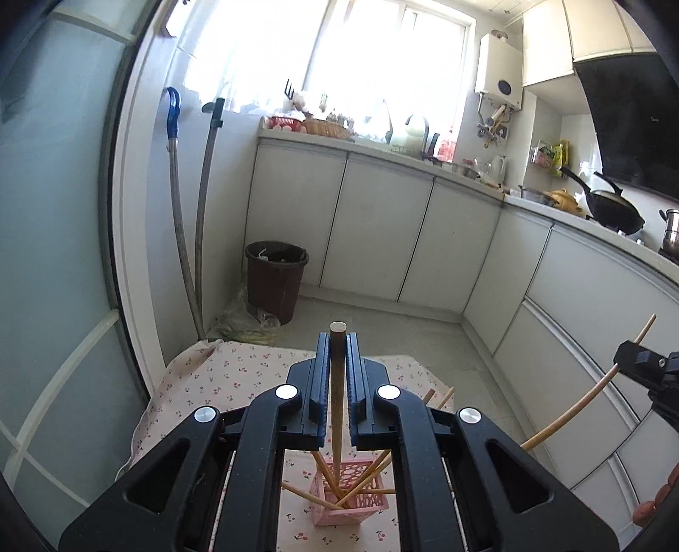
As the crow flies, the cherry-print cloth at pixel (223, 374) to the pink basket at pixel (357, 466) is 32.2 cm.
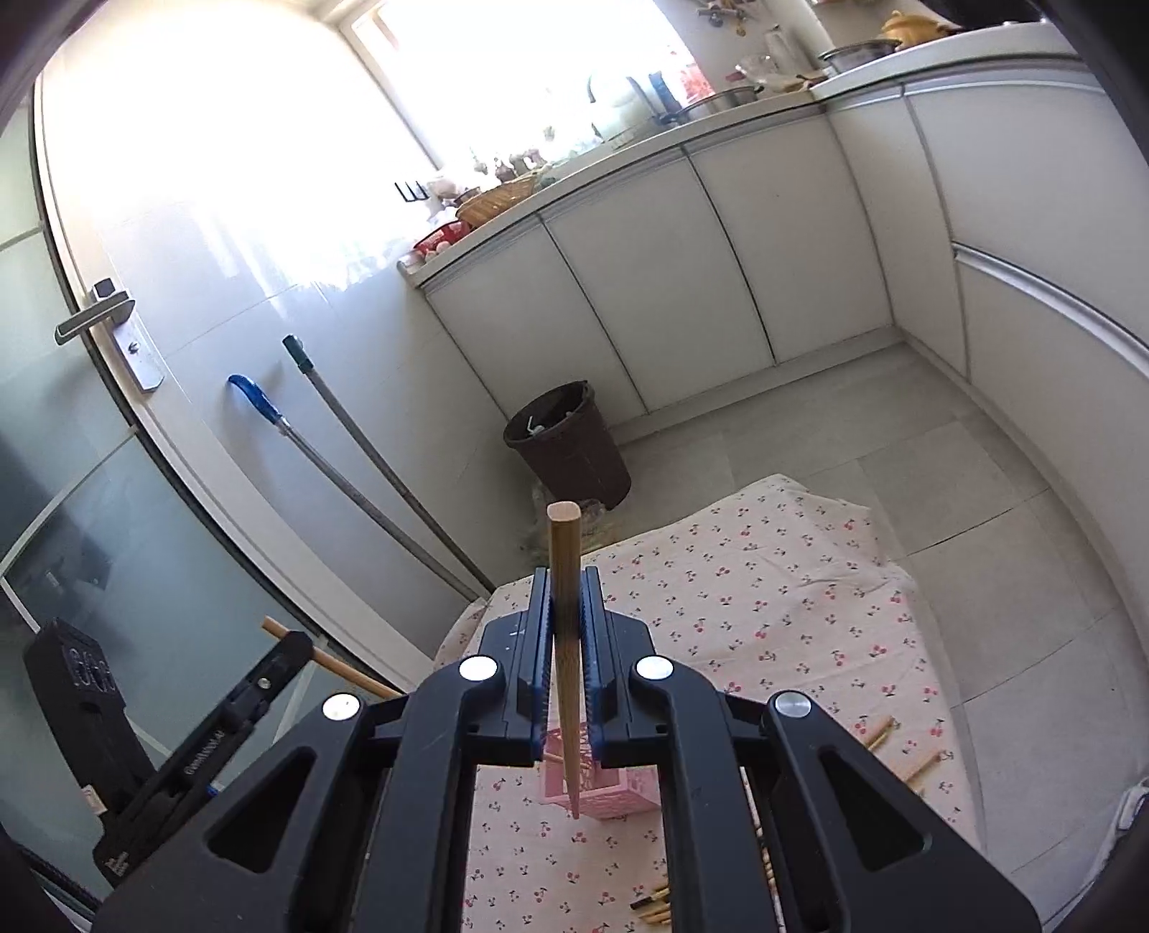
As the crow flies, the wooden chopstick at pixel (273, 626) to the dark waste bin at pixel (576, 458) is 93.9 cm.
